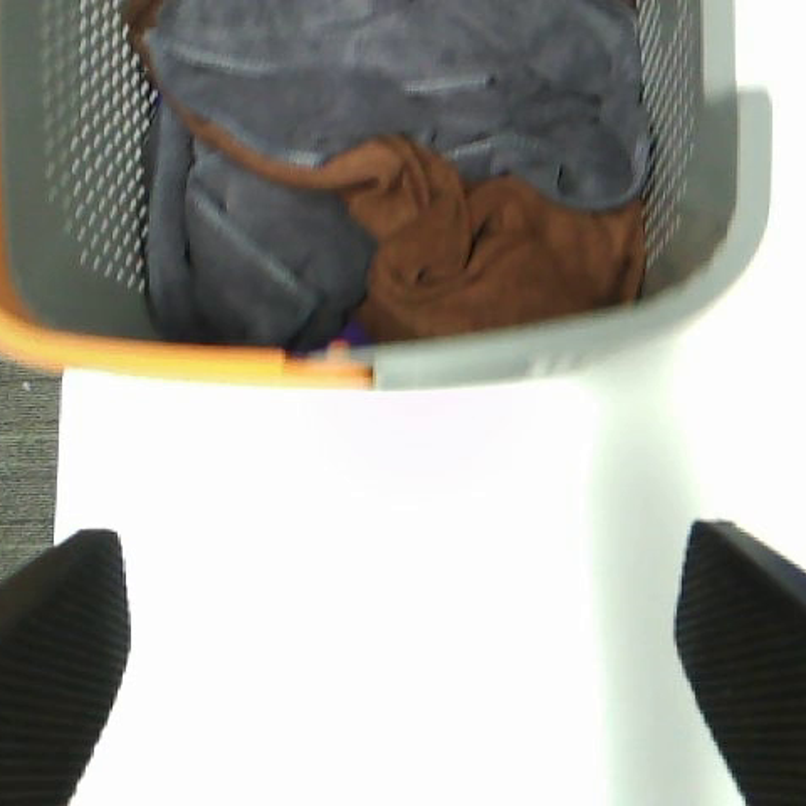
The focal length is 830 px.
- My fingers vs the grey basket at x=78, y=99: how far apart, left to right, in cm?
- left by 13.5 cm
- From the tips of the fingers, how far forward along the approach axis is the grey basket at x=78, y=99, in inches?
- 10.9 in
